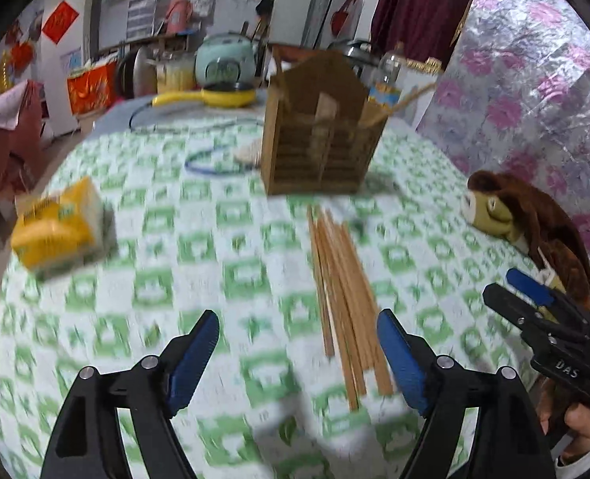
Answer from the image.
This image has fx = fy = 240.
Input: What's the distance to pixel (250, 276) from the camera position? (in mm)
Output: 237mm
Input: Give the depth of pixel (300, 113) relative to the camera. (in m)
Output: 0.292m
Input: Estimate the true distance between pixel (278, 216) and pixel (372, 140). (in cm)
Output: 16.2cm
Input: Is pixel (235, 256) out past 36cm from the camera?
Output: no
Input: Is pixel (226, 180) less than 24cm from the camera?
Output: no
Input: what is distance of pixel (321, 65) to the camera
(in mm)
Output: 252mm
